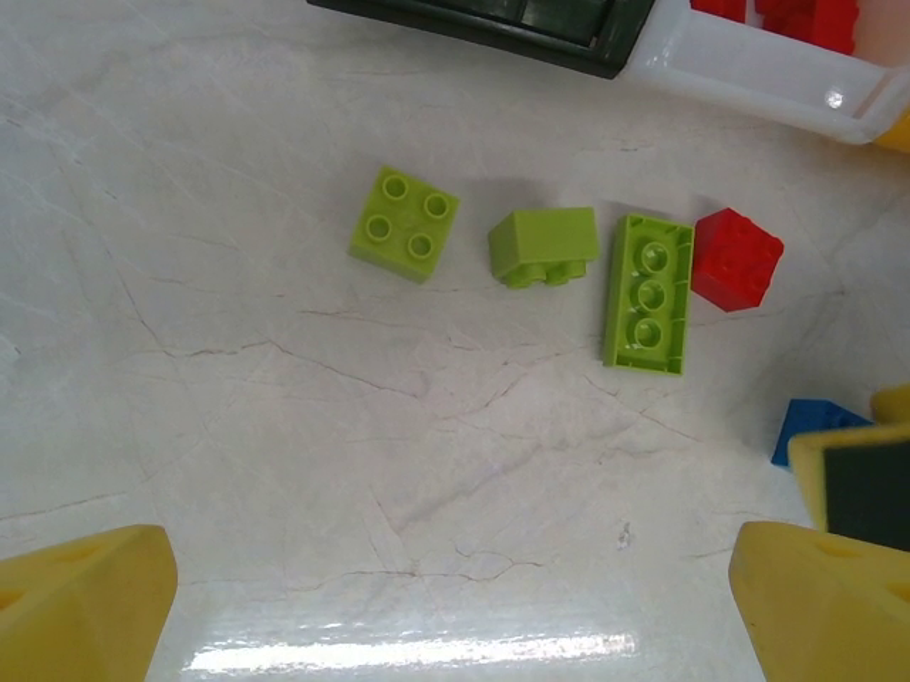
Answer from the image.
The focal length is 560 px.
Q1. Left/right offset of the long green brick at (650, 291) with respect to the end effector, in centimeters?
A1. Close to 8.5 cm right.

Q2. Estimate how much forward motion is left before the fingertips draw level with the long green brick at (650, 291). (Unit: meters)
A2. Close to 0.151 m.

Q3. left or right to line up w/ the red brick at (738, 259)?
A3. That's right.

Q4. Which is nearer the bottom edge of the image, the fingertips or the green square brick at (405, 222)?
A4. The fingertips are nearer the bottom of the image than the green square brick at (405, 222).

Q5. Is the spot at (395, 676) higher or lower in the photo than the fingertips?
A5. The spot at (395, 676) is lower in the photo.

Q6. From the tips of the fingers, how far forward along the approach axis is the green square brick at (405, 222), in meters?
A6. It's 0.132 m.

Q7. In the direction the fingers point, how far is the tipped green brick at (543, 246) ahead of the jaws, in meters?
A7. 0.126 m ahead.

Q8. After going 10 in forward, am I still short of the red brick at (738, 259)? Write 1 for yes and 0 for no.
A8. 0

